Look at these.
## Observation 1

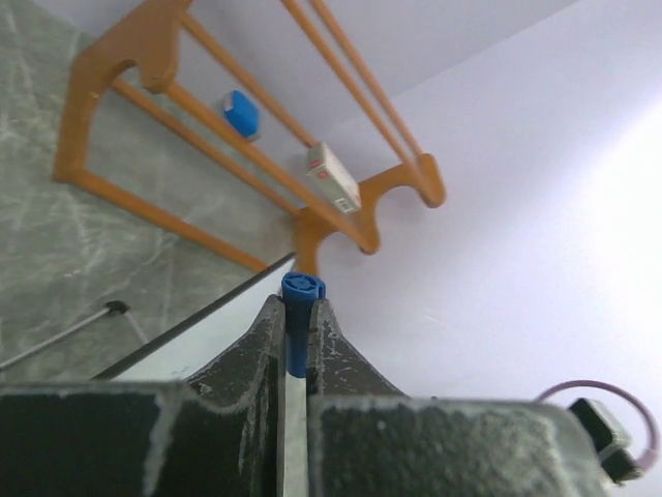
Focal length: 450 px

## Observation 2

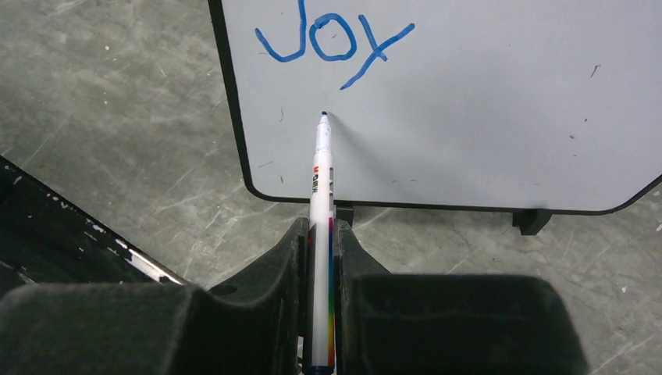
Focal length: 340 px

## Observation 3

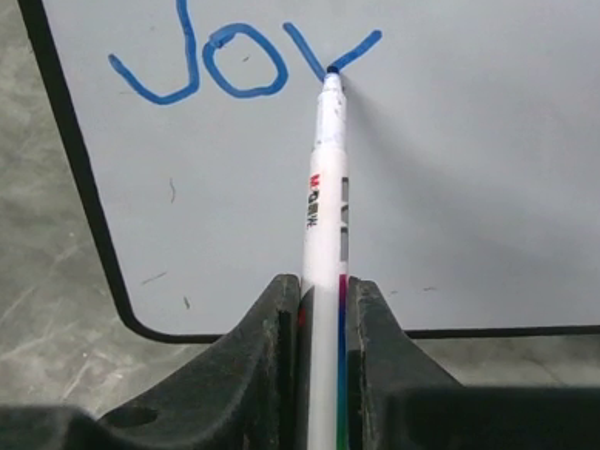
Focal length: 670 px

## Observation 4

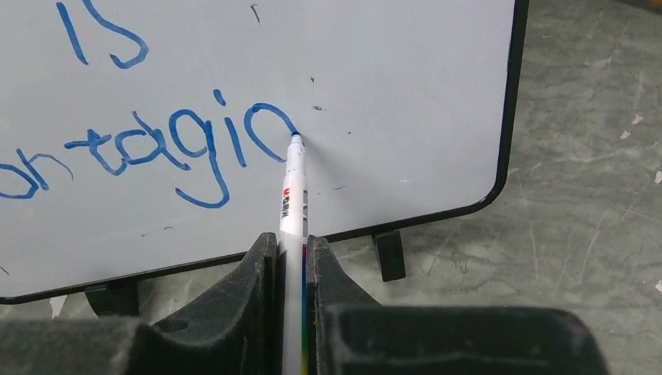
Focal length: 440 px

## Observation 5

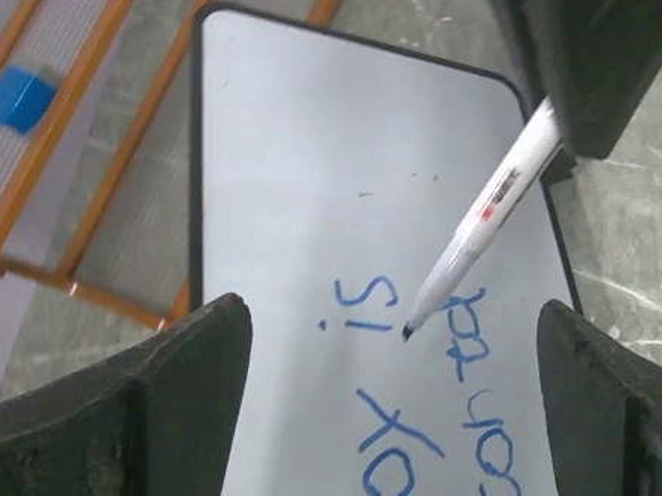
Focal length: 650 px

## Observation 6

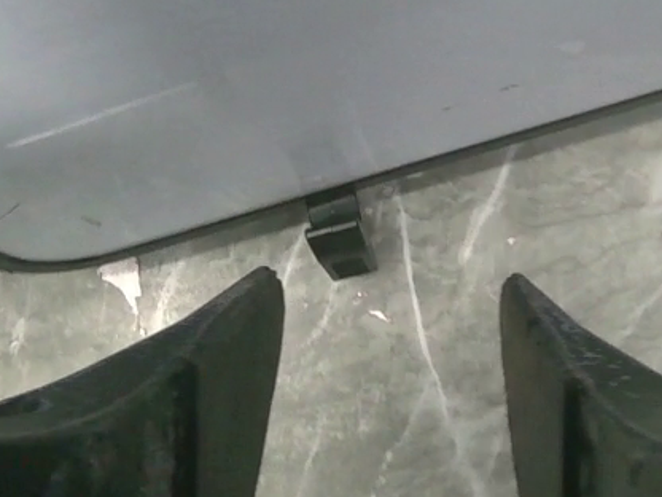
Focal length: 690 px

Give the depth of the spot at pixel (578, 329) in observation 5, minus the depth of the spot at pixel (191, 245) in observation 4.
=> -111 millimetres.
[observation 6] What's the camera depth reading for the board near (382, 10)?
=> 105 millimetres.
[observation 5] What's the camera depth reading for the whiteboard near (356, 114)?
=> 349 millimetres.
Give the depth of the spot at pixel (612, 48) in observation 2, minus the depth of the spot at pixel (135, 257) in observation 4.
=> -66 millimetres.
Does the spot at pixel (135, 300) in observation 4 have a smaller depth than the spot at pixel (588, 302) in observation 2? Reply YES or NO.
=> YES.
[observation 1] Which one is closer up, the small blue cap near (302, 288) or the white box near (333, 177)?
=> The small blue cap.
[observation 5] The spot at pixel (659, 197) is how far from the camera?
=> 365 millimetres.
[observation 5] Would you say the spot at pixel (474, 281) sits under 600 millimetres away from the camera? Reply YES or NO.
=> YES.
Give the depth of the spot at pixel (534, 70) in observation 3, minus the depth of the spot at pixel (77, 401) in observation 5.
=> 96 millimetres.
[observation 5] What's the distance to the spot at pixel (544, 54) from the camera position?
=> 135 millimetres.
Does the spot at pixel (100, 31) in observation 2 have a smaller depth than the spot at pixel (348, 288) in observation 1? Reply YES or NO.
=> YES.
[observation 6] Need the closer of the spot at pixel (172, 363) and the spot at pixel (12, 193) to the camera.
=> The spot at pixel (172, 363).
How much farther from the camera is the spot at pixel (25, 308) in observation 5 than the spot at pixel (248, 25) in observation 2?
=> 535 millimetres.
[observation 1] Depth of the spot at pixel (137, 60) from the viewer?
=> 448 millimetres.
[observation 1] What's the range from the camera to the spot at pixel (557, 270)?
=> 773 millimetres.
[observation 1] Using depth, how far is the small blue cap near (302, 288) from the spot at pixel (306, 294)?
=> 3 millimetres.
